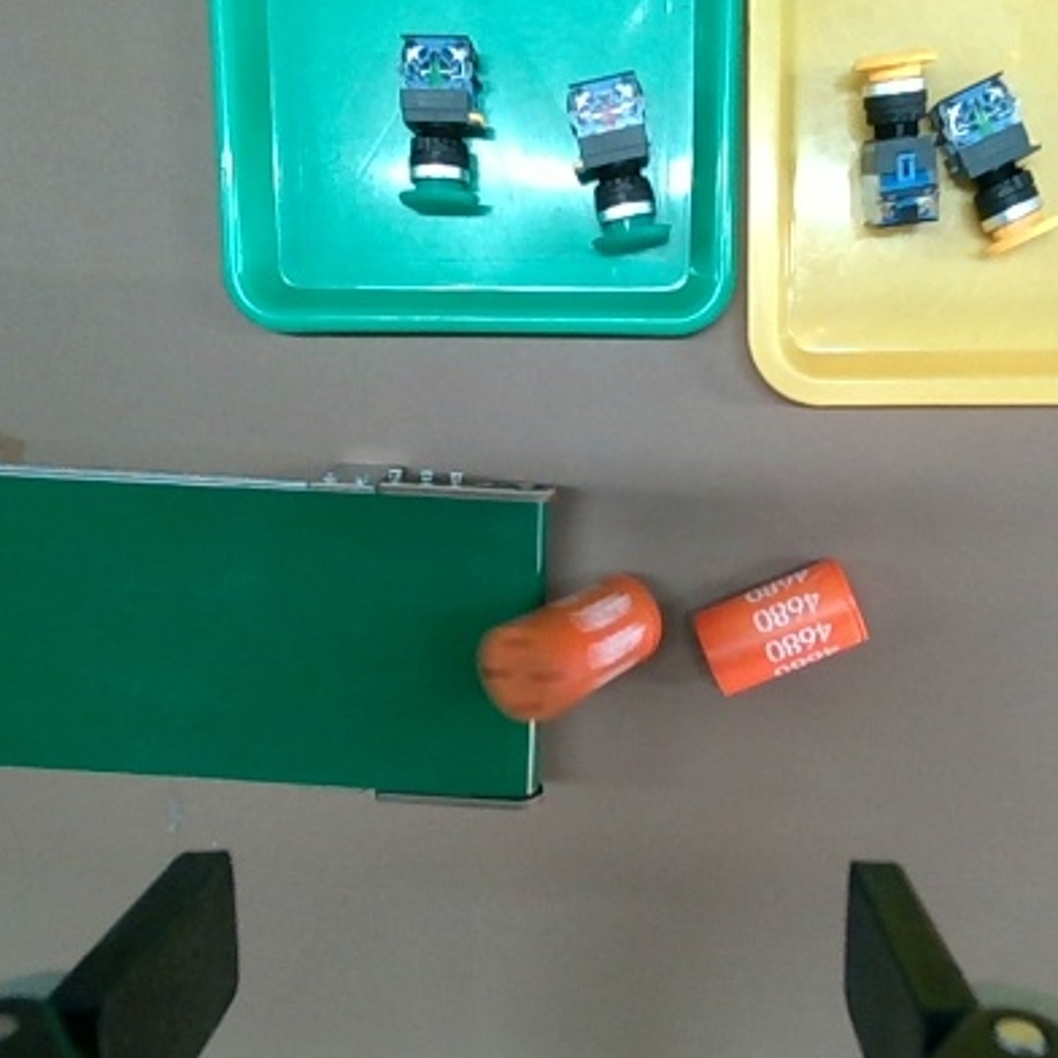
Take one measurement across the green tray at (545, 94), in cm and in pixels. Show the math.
Real span ~ 25.1 cm
Edges: (217, 94), (738, 94)
Span in pixels = 738 - 217 = 521 px
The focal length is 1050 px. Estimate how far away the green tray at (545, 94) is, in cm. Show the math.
Depth = focal length * real span / span in pixels = 1050 * 25.1 / 521 = 50.6 cm
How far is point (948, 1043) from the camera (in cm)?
10.6
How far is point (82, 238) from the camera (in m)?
0.538
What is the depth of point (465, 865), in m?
0.601
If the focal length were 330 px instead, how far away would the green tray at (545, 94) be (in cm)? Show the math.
Depth = focal length * real span / span in pixels = 330 * 25.1 / 521 = 15.9 cm
